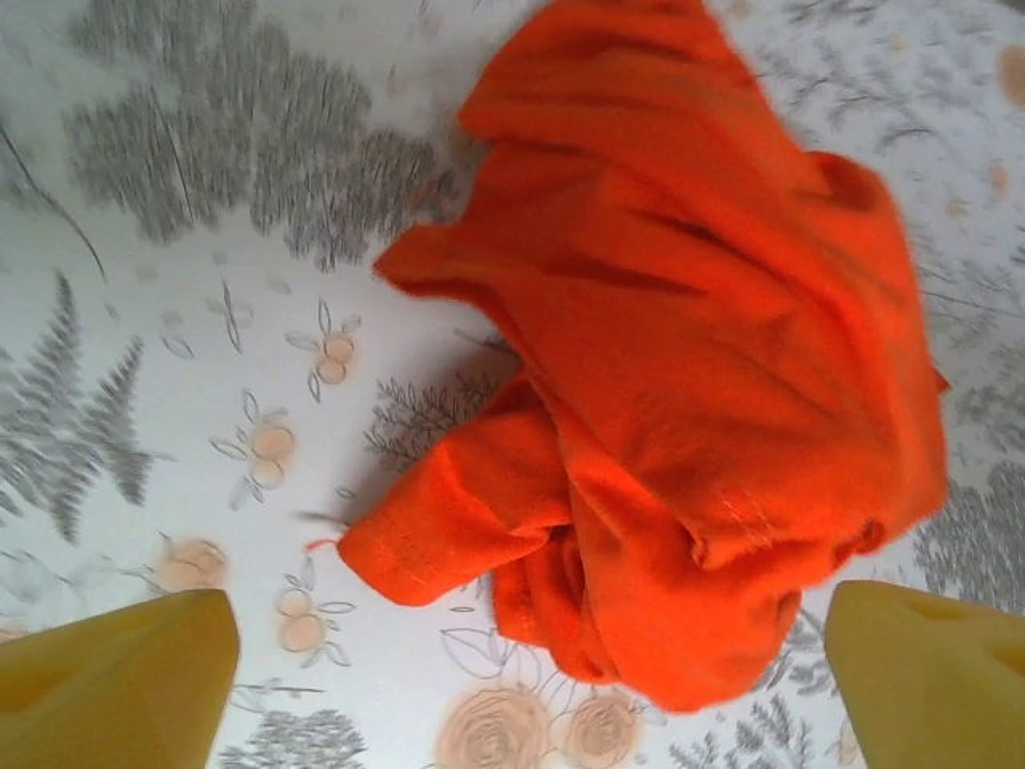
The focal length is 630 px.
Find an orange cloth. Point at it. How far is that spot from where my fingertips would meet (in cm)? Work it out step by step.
Where the fingertips would meet: pixel (529, 614), depth ≈ 9.4 cm
Orange cloth: pixel (713, 428), depth ≈ 15.8 cm
Forward = object depth − fingertip depth = 15.8 − 9.4 = 6.4 cm
Right of the fingertips ≈ 4.8 cm
Down from the fingertips ≈ -2.3 cm
Straight-line distance = √(forward² + right² + down²) = √(6.4² + 4.8² + (-2.3)²) = 8.3 cm
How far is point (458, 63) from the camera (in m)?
0.233
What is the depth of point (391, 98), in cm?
22.2
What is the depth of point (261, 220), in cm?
20.4
